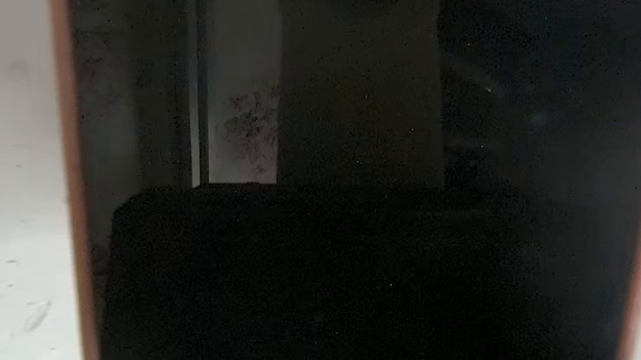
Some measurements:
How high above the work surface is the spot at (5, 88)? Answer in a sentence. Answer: It's 0.0 cm up.
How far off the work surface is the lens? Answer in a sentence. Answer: It's 16.8 cm up.
